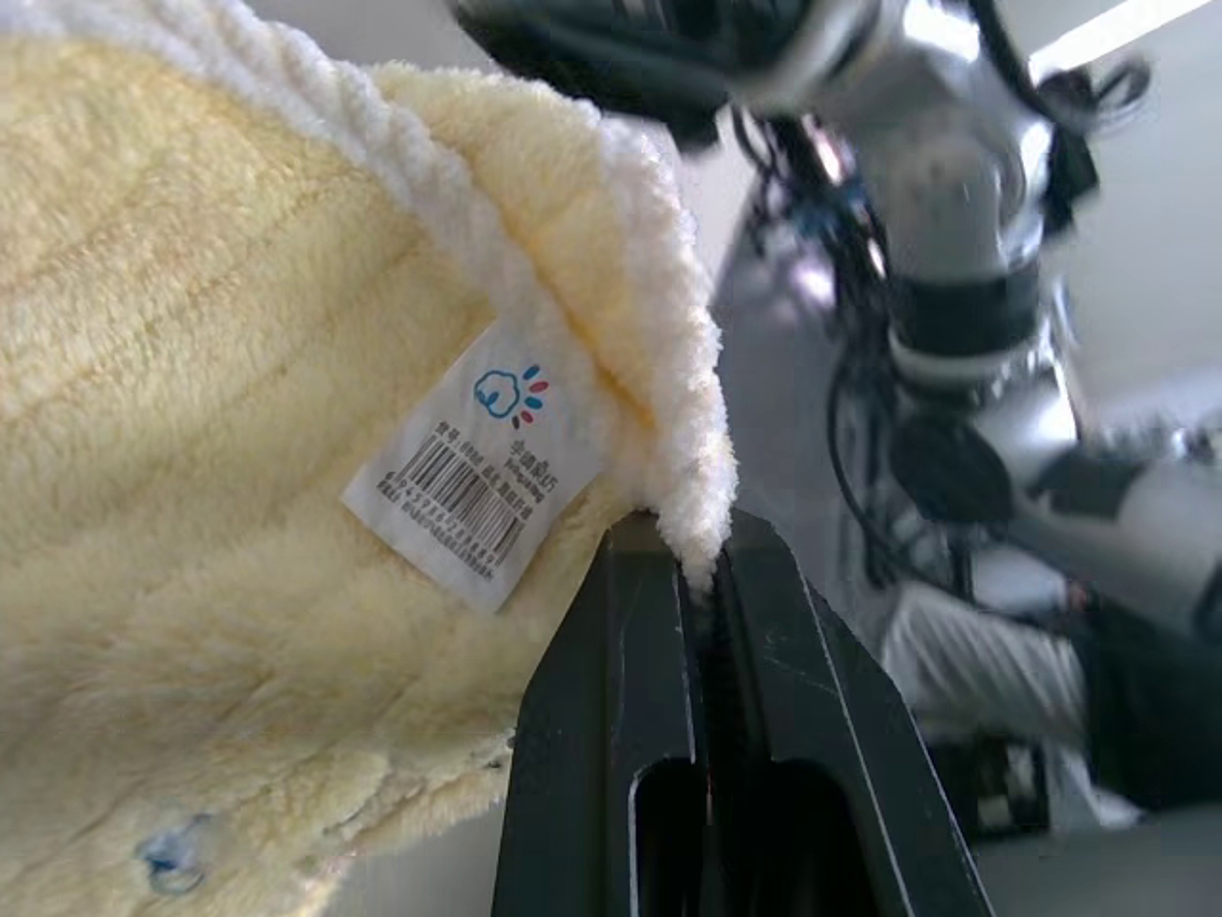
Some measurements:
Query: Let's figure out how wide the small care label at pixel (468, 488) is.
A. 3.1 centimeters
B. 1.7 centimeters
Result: A
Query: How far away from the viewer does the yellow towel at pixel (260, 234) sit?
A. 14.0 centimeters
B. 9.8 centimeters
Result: B
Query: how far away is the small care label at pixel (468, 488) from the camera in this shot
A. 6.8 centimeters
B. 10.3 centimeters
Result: B
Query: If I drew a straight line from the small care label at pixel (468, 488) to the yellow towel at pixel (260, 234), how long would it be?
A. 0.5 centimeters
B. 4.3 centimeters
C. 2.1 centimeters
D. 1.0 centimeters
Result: B
